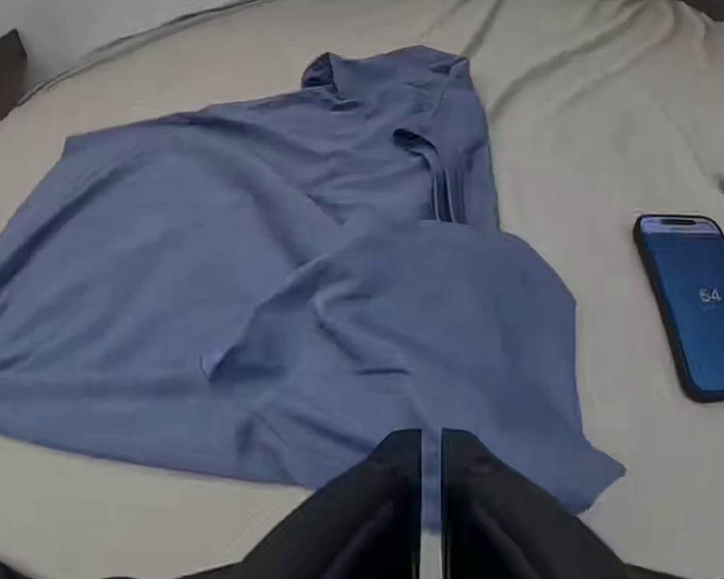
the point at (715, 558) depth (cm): 13.9
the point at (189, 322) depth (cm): 30.3
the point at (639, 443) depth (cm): 19.0
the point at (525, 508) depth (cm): 7.3
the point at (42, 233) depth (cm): 44.3
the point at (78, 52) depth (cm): 136.3
